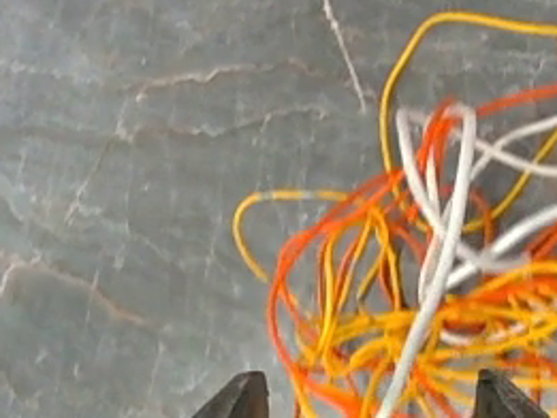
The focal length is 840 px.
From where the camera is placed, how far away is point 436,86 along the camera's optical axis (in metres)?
0.273

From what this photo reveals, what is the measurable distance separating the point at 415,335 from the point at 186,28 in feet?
0.545

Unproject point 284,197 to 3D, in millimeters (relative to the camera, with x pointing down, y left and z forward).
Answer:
(-4, -3, 298)

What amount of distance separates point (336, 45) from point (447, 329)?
0.110 metres

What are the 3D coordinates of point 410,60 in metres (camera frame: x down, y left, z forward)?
(-0.049, -0.044, 0.280)

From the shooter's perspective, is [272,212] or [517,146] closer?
[517,146]

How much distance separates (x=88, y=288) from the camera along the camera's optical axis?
0.342 metres

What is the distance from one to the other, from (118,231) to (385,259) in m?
0.118

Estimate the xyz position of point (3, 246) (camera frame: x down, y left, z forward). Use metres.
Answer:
(0.017, 0.117, 0.373)

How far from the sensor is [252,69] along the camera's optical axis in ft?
1.035

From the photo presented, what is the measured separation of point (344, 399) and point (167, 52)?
156mm

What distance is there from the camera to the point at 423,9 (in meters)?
0.281

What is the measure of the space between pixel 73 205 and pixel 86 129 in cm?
3.2

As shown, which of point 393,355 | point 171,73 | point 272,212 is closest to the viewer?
point 393,355

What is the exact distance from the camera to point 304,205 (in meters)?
0.293

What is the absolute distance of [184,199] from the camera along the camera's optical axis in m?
0.323

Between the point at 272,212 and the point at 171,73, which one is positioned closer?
the point at 272,212

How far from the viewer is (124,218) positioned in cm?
33.8

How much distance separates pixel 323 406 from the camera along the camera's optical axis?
10.81 inches

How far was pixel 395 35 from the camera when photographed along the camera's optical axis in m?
0.285

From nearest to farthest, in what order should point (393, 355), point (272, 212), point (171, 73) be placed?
point (393, 355), point (272, 212), point (171, 73)

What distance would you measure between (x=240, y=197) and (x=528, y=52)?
0.113 meters
